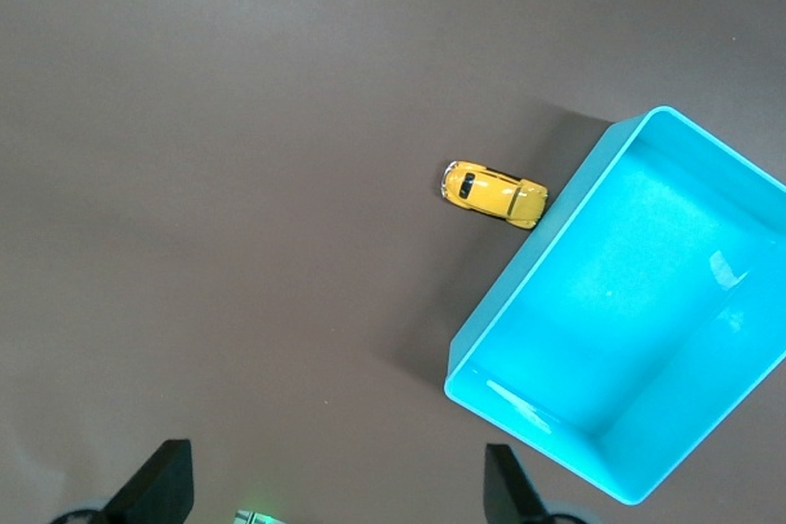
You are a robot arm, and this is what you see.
the yellow beetle car located at [471, 186] lateral side: right
